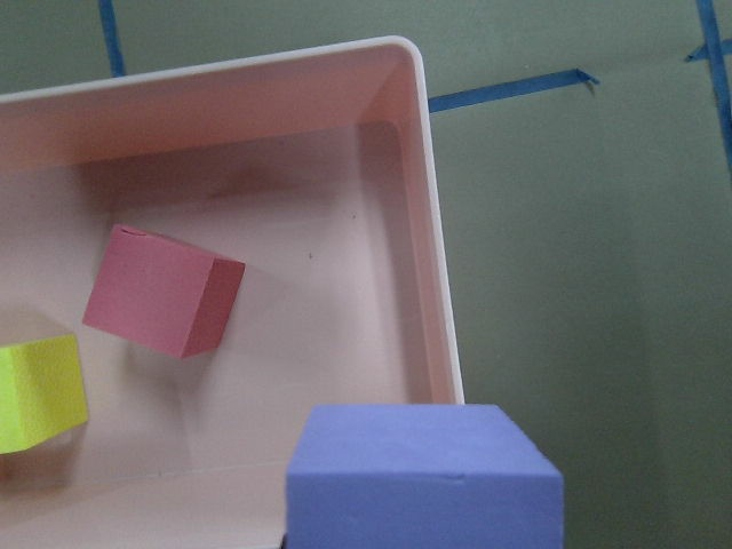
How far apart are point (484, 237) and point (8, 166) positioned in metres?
0.327

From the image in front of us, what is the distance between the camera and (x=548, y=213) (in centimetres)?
35.2

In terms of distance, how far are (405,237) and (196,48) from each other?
0.639 ft

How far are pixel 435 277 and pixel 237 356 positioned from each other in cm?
16.2

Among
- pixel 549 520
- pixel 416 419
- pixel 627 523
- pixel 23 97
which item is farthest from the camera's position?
pixel 627 523

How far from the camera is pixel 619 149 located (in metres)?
0.349

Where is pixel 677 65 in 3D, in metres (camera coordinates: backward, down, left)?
(-0.348, -0.137, -0.205)

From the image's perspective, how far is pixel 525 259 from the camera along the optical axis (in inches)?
13.86

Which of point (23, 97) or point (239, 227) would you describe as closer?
point (23, 97)

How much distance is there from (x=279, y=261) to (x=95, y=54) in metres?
0.195

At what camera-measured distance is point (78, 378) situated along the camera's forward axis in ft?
1.181

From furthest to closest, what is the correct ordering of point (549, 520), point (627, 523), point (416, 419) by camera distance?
point (627, 523) > point (416, 419) > point (549, 520)

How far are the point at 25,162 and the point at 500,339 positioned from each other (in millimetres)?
342

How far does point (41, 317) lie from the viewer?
36.6 centimetres

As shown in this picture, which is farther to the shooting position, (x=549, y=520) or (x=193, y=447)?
(x=193, y=447)

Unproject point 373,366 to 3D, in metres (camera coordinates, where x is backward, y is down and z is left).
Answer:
(-0.355, 0.063, -0.004)

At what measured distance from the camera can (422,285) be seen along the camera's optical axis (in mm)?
348

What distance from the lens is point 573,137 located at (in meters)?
0.351

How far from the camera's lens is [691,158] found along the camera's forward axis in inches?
13.66

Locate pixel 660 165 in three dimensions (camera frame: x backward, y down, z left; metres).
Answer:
(-0.348, -0.071, -0.193)

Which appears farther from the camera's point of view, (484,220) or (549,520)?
(484,220)

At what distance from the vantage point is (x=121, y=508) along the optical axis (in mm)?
322

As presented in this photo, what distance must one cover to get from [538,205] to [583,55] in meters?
0.104
